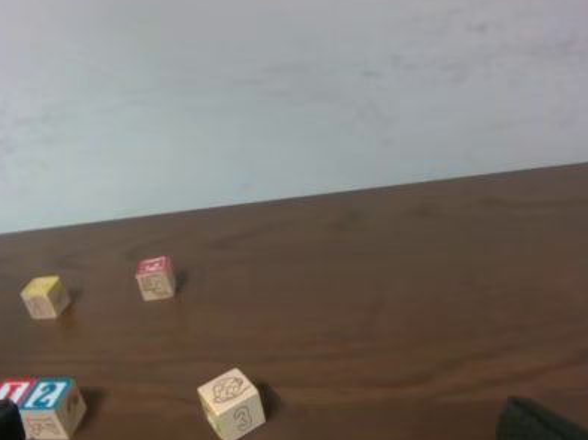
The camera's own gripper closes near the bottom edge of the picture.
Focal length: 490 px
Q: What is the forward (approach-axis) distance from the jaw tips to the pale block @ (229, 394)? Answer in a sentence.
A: Along the tool axis, the pale block @ (229, 394) sits beyond the tool tip by 16.9 centimeters.
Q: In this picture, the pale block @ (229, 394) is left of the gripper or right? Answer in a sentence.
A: From the hand's current position, the pale block @ (229, 394) is to the left.
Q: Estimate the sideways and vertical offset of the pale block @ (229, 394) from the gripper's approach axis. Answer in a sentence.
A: It's 1.6 centimeters left and 13.2 centimeters down in the gripper's frame.
